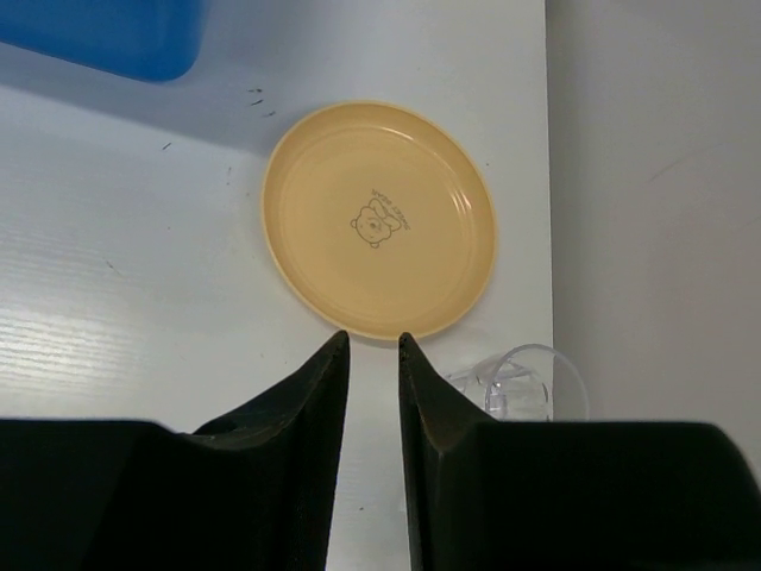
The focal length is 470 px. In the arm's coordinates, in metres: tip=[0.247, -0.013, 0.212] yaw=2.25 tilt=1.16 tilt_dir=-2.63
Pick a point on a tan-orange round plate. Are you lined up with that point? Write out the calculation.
Tan-orange round plate: at (377, 219)
Where the gripper would land if lowered straight down: (285, 376)
Error right in the picture: about 0.066 m
Error up in the picture: about 0.128 m
Picture right, in the arm's axes = (cos(yaw), sin(yaw)) = (cos(2.25), sin(2.25)) = (-0.628, 0.778)
Picture up, in the arm's axes = (-sin(yaw), cos(yaw)) = (-0.778, -0.628)
Move = error right * picture right + error up * picture up = 0.066 * (-0.628, 0.778) + 0.128 * (-0.778, -0.628) = (-0.141, -0.029) m
New position = tip + move = (0.247, -0.013) + (-0.141, -0.029) = (0.106, -0.042) m
Distance to move = sqrt((-0.141)^2 + (-0.029)^2) = 0.144 m
Lined up (within 0.02 m)? 0.144 >= 0.02, so no
